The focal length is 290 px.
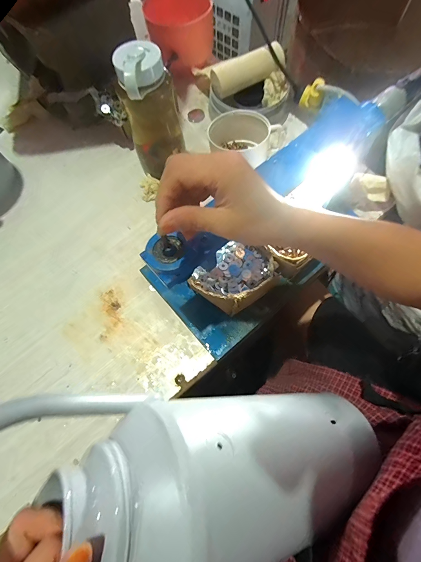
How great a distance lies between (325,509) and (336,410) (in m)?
0.114

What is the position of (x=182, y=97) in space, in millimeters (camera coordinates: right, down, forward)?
(-64, -421, 675)

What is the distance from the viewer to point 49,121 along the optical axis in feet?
2.140

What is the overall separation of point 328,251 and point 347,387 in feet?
1.140

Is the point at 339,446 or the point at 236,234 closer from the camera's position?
the point at 236,234

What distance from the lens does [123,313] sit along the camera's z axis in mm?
486

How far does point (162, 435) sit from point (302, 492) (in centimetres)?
14.5

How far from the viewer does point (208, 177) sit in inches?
8.94

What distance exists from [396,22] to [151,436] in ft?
5.953

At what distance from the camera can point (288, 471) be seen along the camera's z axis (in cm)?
25.9

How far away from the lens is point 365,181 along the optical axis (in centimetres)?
49.4

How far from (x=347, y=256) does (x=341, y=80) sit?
891mm

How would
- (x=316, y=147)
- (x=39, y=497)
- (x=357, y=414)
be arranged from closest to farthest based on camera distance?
(x=39, y=497), (x=357, y=414), (x=316, y=147)

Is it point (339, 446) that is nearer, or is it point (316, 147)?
point (339, 446)

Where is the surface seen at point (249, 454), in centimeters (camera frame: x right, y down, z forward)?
(3.3, 14.7, 24.4)

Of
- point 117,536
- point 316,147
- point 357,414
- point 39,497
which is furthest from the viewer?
point 316,147

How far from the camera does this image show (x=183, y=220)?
0.239 meters

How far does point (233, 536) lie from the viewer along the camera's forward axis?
215mm

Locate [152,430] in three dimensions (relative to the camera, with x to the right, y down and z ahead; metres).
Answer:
(-0.046, 0.121, 0.233)

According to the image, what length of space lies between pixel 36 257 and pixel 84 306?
0.480 ft

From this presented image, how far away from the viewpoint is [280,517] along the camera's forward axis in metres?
0.245

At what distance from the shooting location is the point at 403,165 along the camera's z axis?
448mm

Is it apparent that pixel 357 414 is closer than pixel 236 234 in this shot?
No
